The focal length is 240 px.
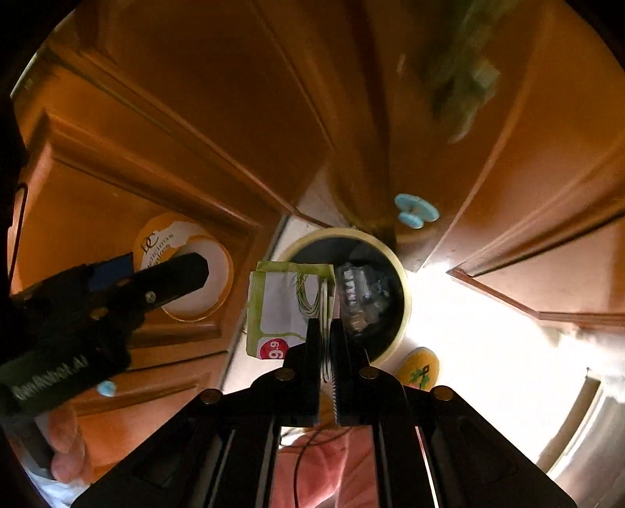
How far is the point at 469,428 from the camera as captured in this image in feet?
0.228

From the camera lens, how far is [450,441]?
0.064 metres

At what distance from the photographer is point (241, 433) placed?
0.240 feet

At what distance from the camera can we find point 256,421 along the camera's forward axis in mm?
79
